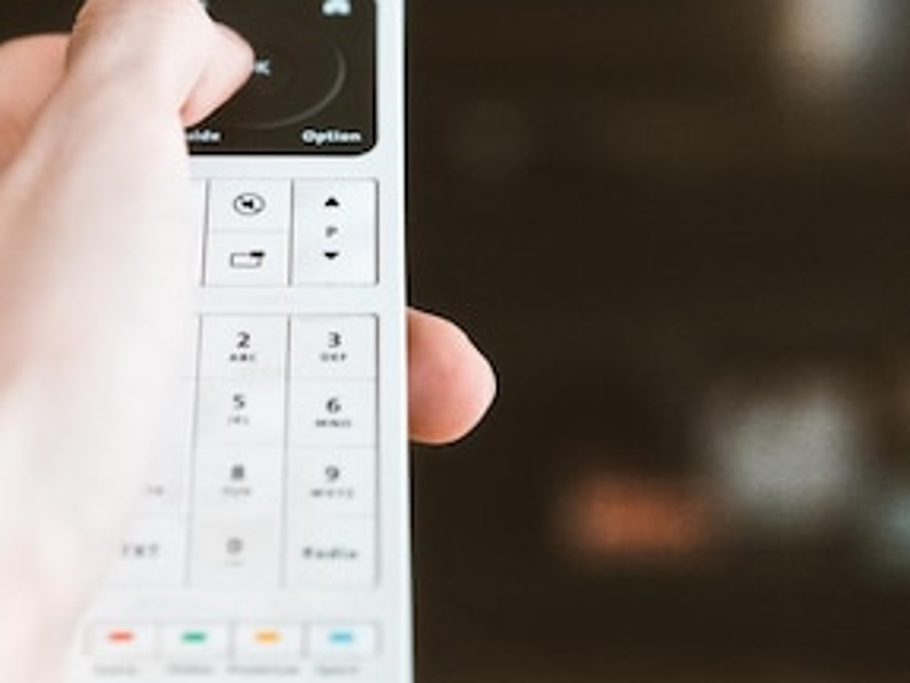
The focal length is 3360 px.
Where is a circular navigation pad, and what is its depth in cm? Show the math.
Pixel: (282, 67)
Endpoints: (251, 4), (304, 118)
Apparent span = sqrt((304 - 251)^2 + (118 - 4)^2) = 126 px
Real span ≈ 2.1 cm
Distance from the camera = focal length * real span / apparent span = 3360 * 2.1 / 126 = 56.0 cm
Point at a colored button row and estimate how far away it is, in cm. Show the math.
Pixel: (229, 643)
Endpoints: (86, 643), (377, 640)
Apparent span = sqrt((377 - 86)^2 + (643 - 640)^2) = 291 px
Real span ≈ 4.2 cm
Distance from the camera = focal length * real span / apparent span = 3360 * 4.2 / 291 = 48.5 cm
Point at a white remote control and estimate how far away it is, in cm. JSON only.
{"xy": [279, 273], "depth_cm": 52.6}
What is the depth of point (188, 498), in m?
0.499
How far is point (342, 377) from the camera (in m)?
0.512
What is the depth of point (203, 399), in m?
0.509
